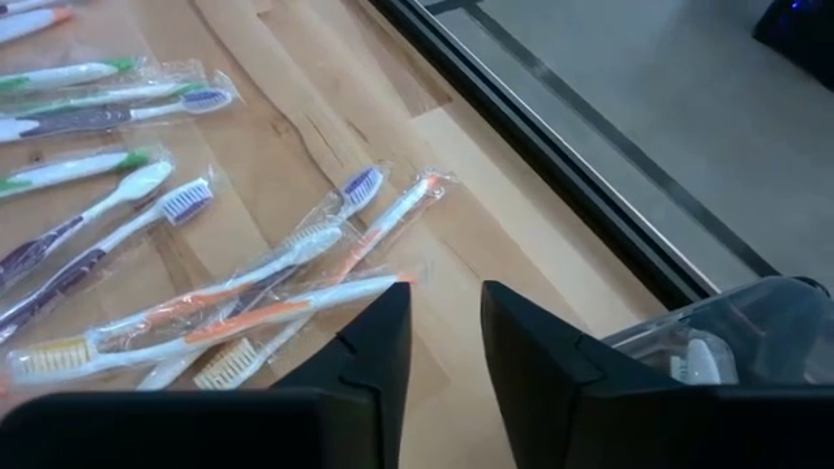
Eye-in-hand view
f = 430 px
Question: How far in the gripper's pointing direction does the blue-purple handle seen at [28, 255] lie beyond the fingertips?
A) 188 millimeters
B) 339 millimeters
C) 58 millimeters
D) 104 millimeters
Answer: D

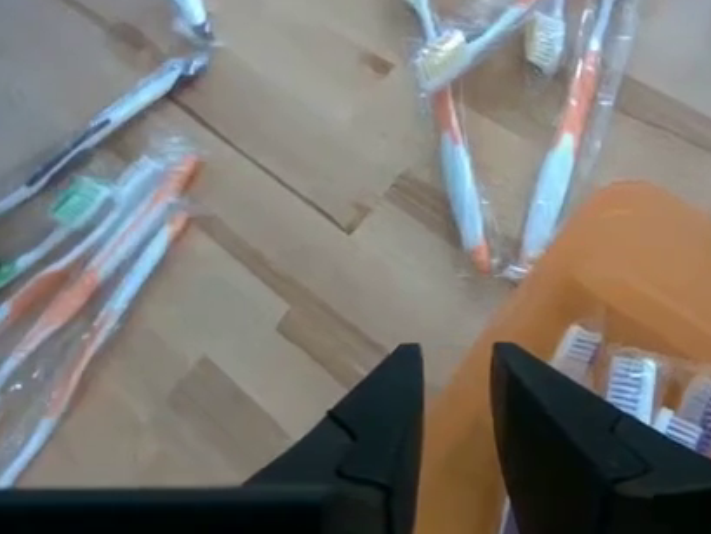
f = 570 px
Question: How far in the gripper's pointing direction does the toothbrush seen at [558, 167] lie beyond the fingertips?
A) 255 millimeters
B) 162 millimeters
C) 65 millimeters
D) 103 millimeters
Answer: B

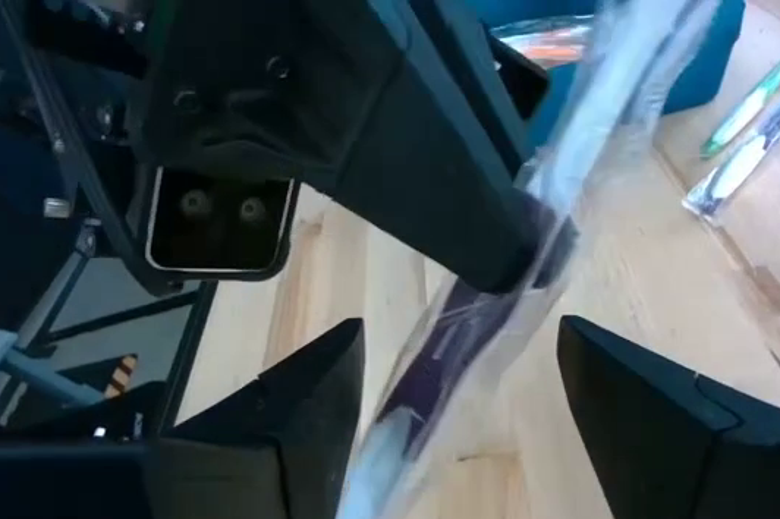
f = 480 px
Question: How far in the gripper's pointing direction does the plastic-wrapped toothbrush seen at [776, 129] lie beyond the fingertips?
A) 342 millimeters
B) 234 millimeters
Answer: B

